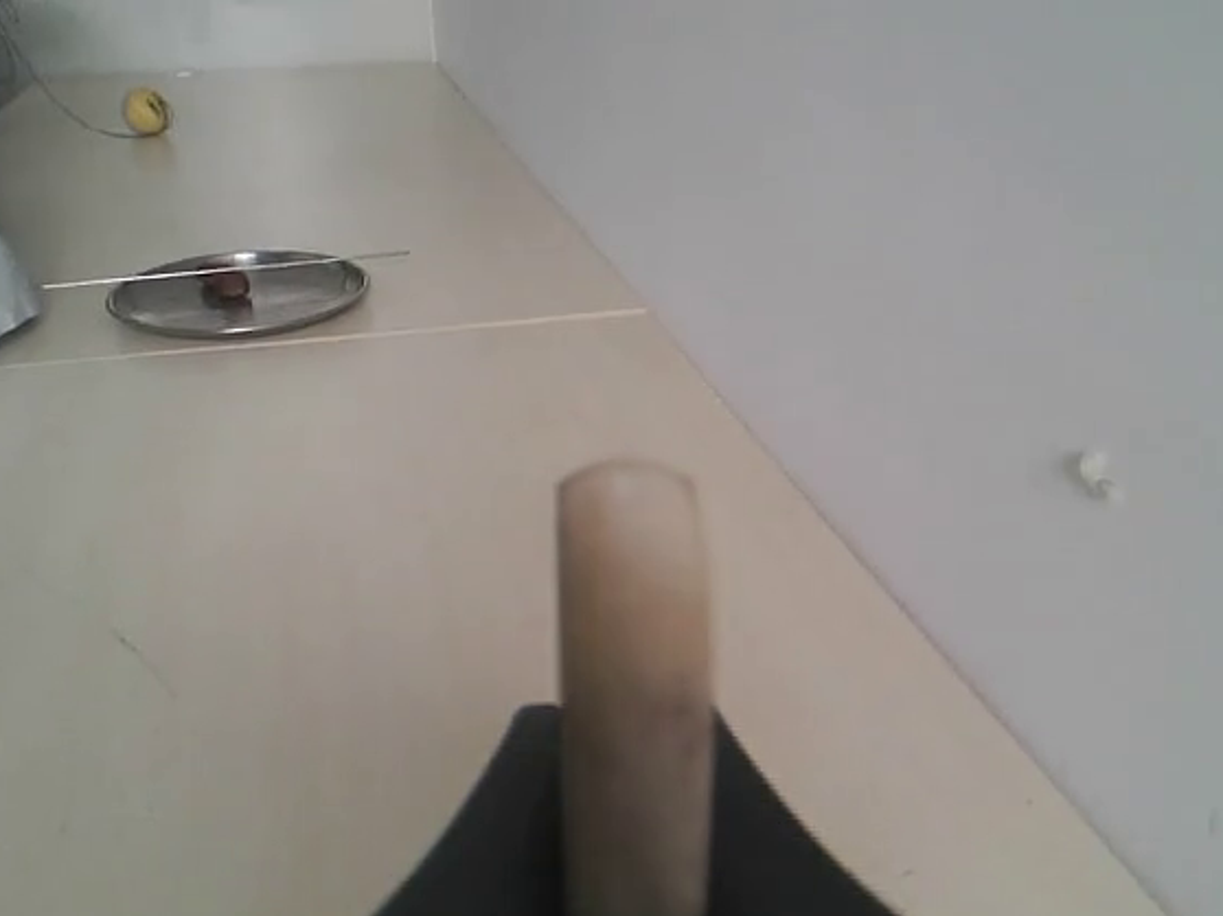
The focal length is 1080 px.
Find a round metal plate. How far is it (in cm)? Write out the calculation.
Pixel: (299, 290)
Opposite edges: (108, 305), (368, 283)
Apparent span = √((368 - 108)² + (305 - 283)²) = 261 px
True span ≈ 19.8 cm
Depth = focal length × true span / apparent span = 1080 × 19.8 / 261 = 81.9 cm
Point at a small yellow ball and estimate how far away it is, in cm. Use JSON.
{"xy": [147, 110], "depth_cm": 144.5}
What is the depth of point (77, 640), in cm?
49.6
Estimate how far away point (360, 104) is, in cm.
161.9
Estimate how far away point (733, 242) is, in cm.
67.3
